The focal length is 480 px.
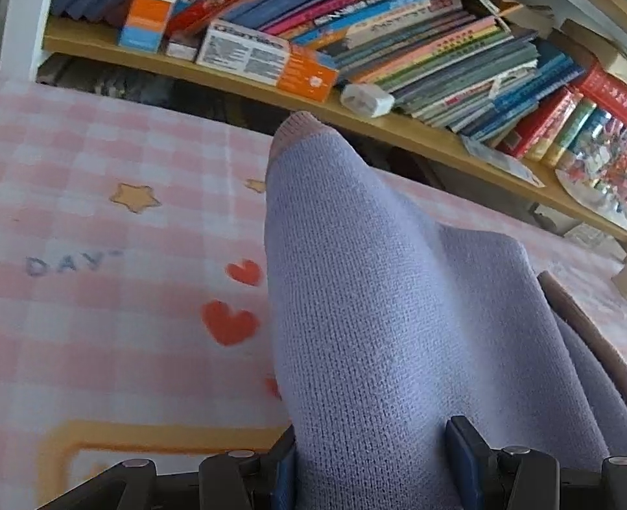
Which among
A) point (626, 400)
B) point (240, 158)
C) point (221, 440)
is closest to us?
point (626, 400)

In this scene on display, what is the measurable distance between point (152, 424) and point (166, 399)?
17mm

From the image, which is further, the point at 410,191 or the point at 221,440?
the point at 410,191

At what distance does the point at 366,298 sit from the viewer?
5.58 inches

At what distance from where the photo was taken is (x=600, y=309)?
523 mm

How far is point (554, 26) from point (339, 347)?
756 millimetres

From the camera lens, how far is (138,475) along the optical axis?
8.5 cm

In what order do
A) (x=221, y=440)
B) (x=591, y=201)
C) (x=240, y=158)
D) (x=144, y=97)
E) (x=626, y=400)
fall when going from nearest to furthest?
(x=626, y=400) → (x=221, y=440) → (x=240, y=158) → (x=144, y=97) → (x=591, y=201)

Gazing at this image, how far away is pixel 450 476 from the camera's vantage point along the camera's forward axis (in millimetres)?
115

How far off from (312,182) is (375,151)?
61.8cm

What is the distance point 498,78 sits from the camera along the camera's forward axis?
1.885 feet

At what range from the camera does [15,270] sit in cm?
24.5

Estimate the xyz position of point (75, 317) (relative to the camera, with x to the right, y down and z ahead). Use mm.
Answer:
(-131, 30, 241)

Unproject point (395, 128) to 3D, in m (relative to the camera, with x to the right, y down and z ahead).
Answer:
(0.092, -0.148, 0.549)

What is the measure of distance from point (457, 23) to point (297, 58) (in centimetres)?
20.9

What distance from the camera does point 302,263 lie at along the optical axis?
153 mm

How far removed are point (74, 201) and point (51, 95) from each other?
0.548 feet

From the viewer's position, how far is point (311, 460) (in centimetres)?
11.4

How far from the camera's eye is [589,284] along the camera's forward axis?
22.31 inches

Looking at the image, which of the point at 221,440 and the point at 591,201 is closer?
the point at 221,440

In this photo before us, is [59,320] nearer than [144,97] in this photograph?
Yes

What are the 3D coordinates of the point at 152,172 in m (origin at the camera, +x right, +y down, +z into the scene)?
(-0.127, -0.066, 0.365)

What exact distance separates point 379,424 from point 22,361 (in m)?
0.187
